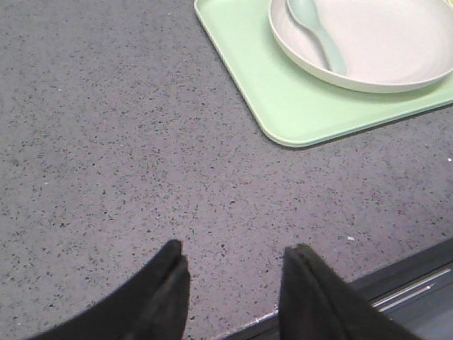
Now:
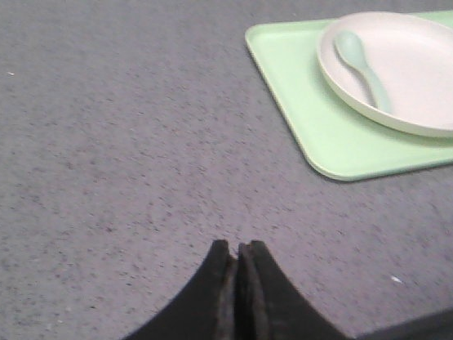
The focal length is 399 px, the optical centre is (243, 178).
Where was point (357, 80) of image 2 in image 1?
[310, 40]
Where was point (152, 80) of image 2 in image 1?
[96, 61]
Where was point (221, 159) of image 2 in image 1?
[174, 139]
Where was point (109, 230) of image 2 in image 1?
[62, 225]
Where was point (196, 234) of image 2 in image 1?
[153, 218]
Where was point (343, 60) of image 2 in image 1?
[295, 21]
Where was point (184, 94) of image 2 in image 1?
[132, 73]
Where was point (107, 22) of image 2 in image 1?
[44, 2]
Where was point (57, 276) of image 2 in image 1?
[12, 279]
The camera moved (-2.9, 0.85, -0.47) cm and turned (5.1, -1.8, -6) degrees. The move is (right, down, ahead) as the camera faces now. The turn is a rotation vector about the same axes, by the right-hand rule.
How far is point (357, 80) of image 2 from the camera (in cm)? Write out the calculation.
Match in image 1: (310, 40)
Lens distortion: small
With the camera's turn undone = (310, 40) rotated by (-5.1, 1.8, 6) degrees = (333, 86)
Shift in x = 333 - 357 = -24 px
Pixels from centre = 333 - 243 = 90 px
Depth = (focal length × move right - pixels from centre × move ahead) / shift = (399 × (-2.9) - 90 × (-0.47)) / (-24) = (-1157.1 - (-42.3)) / (-24) = -1114.8 / (-24) = 46.4 cm
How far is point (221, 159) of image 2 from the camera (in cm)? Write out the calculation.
Match in image 1: (174, 139)
Lens distortion: small
With the camera's turn undone = (174, 139) rotated by (-5.1, 1.8, 6) degrees = (190, 168)
Shift in x = 190 - 221 = -31 px
Pixels from centre = 190 - 243 = -53 px
Depth = (focal length × move right - pixels from centre × move ahead) / shift = (399 × (-2.9) - (-53) × (-0.47)) / (-31) = (-1157.1 - 24.91) / (-31) = -1182.01 / (-31) = 38.1 cm
